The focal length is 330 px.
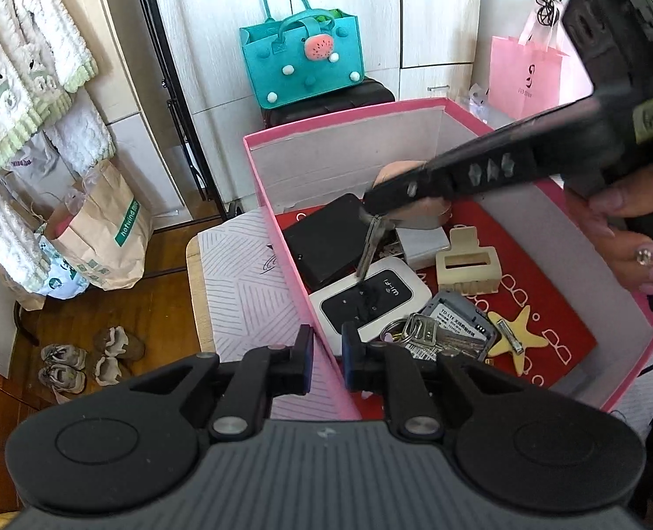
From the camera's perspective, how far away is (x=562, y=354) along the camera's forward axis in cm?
19.5

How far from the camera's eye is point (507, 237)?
26.8 cm

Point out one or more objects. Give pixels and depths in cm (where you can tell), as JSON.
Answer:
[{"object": "teal bag", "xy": [301, 58], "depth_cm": 67.7}, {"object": "ring", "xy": [643, 257]}, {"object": "open pink box", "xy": [275, 229]}, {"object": "black case", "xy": [323, 243], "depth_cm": 27.9}, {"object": "yellow star", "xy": [519, 333], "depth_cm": 21.1}, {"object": "white Wi-Fi router", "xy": [372, 300], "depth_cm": 25.2}]

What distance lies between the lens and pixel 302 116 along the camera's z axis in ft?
2.515

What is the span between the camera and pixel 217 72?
0.787 m

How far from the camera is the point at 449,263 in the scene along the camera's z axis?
0.254 m

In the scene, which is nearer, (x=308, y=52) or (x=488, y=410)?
(x=488, y=410)

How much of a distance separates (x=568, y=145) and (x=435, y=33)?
114.5 cm

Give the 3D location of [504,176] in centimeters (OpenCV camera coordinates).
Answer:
(6.3, -3.1, 10.0)

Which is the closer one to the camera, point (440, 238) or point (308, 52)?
point (440, 238)

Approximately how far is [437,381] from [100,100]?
1161mm

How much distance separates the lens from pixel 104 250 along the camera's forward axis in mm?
795

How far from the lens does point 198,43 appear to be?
2.285 feet

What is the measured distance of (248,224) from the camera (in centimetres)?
33.1

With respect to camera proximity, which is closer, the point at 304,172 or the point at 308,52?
the point at 304,172

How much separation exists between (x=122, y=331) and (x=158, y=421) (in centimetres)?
112.2

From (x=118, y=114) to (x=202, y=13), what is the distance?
1.454 feet

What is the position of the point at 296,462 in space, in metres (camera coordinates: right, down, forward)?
(-0.005, 0.036, 0.052)
